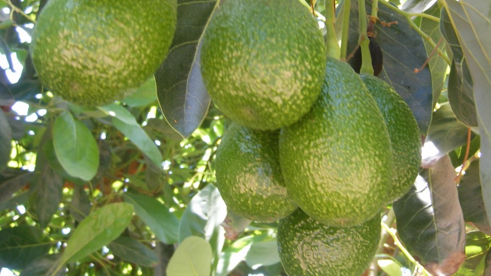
Determine the length of the green avocado near [338, 152]. Give it in mm.
Answer: 98
Could you tell me the width of the green avocado near [338, 152] in mm?
Answer: 67
Compute the depth of the green avocado near [338, 152] in camera coordinates. Give it in mm.
Answer: 483
How far does the green leaf near [186, 39] lie from the point of view of this shot in mm?
Answer: 578
